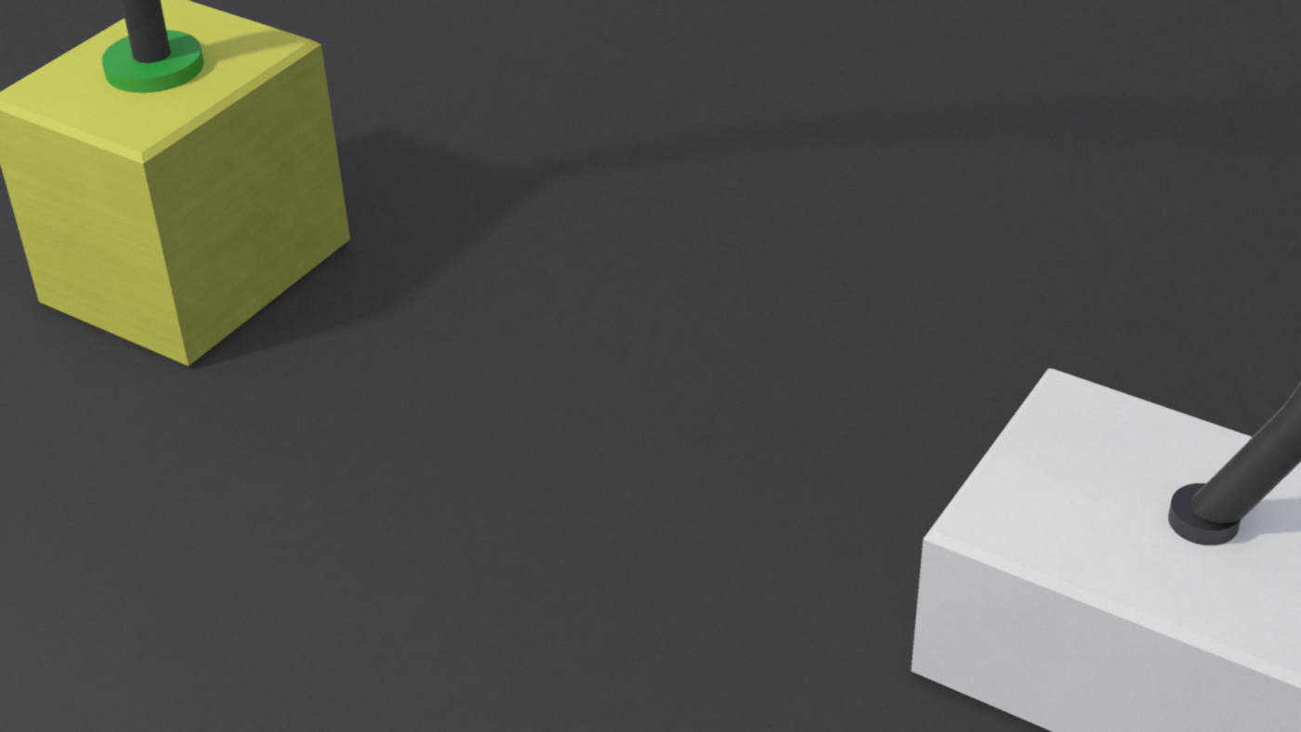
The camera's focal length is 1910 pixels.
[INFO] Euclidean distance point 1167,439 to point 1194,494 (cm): 2.6
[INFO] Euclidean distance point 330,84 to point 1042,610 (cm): 38.7
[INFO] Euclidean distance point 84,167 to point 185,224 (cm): 3.3
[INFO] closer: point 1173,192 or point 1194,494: point 1194,494
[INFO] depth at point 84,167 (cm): 56.4
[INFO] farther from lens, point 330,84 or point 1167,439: point 330,84
